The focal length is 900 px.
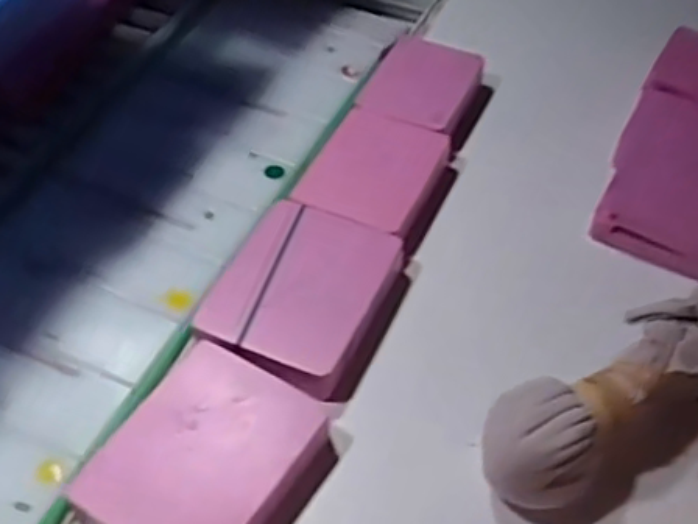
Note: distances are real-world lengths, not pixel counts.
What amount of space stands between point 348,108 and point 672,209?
0.178 metres

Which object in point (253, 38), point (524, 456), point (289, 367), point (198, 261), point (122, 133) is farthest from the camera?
point (253, 38)

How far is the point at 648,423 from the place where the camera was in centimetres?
36.0

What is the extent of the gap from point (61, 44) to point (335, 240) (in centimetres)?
22.9

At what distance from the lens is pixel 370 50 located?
0.532 m

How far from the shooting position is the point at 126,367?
15.61 inches

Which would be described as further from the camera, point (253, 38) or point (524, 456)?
point (253, 38)

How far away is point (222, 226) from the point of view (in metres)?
0.454

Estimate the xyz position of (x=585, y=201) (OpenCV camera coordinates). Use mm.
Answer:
(159, -40, 606)

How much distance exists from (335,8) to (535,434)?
33.7cm

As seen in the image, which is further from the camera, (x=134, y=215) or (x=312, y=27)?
(x=312, y=27)

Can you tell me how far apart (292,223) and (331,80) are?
12.1 centimetres

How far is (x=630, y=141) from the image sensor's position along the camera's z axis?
463 millimetres

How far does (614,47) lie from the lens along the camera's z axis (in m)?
0.626

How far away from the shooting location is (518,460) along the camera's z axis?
33.7 cm

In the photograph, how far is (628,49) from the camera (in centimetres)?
63.0

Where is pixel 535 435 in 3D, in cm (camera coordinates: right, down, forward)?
(7.0, 6.6, 33.9)

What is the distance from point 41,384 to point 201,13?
269mm

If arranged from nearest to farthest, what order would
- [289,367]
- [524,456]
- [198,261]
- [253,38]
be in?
[524,456] → [289,367] → [198,261] → [253,38]

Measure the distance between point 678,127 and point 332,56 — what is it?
0.199 m

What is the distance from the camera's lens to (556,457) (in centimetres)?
33.5

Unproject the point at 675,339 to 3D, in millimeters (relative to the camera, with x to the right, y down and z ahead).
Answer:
(133, 31, 364)

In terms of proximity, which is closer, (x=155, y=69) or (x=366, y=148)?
(x=366, y=148)
